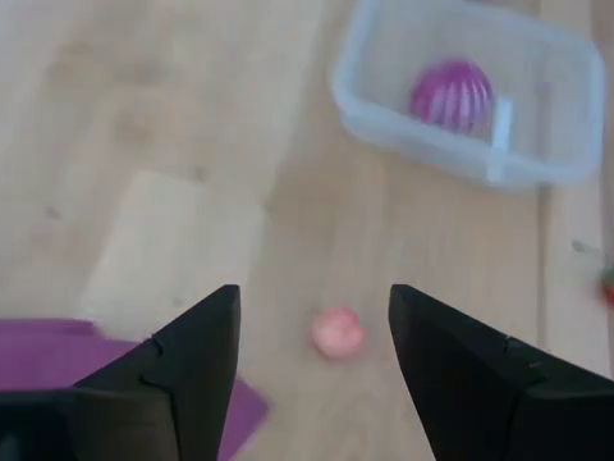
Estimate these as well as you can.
Please compute the straight-line distance between the surface at (319, 384) and the surface at (356, 136). Report lengths in inches.
6.9 inches

Which sits further from the lens, the surface at (223, 319) or the surface at (367, 288)?
the surface at (367, 288)

Taking depth into account, what's the distance between the surface at (498, 296) and the surface at (367, 288)? Report lengths in inches.
3.4 inches

